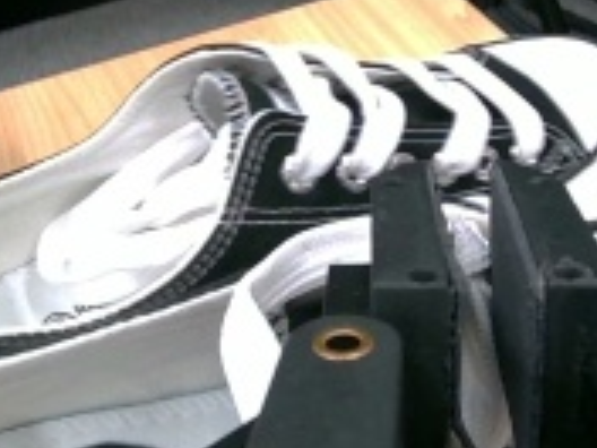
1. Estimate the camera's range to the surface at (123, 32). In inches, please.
68.1 inches.
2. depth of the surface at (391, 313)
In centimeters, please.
7.6 centimeters.
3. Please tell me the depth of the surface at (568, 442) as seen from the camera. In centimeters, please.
7.7 centimeters.
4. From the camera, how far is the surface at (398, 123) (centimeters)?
18.1 centimeters.
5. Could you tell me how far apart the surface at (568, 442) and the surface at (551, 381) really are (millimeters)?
7 millimeters.
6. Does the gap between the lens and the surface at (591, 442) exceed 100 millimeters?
Nope.
